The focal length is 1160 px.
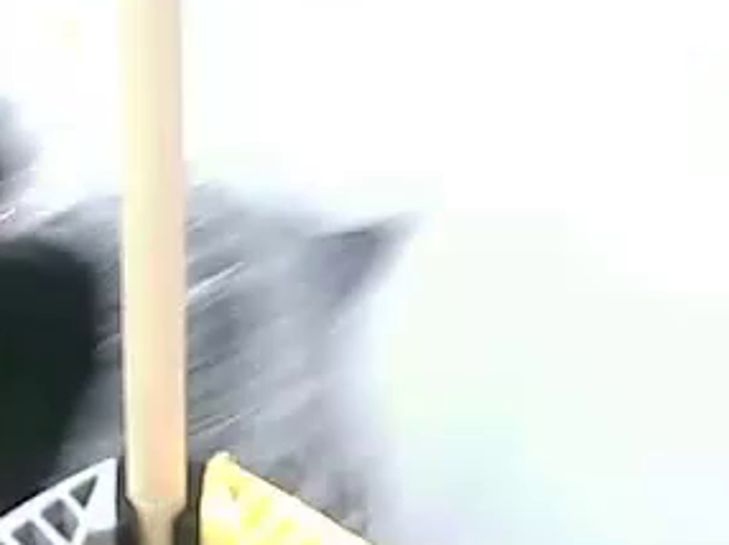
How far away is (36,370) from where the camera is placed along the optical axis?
55.4 centimetres

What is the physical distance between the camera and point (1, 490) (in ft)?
1.79

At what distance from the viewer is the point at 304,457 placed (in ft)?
1.86

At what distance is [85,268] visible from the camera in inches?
22.27

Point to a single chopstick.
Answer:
(151, 64)

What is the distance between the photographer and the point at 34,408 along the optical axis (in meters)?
0.55
